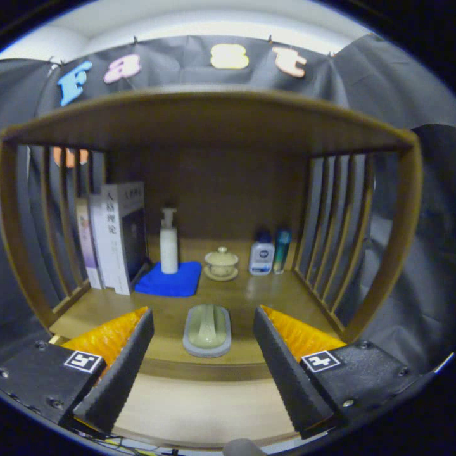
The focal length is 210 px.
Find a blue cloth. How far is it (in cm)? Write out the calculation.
Pixel: (159, 284)
Edge pixels: (140, 279), (198, 279)
Apparent span = 198 - 140 = 58 px
Actual span ≈ 13.9 cm
Distance = focal length * actual span / apparent span = 210 * 13.9 / 58 = 50.3 cm
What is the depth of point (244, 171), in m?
0.50
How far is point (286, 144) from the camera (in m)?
0.36
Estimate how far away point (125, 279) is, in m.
0.41
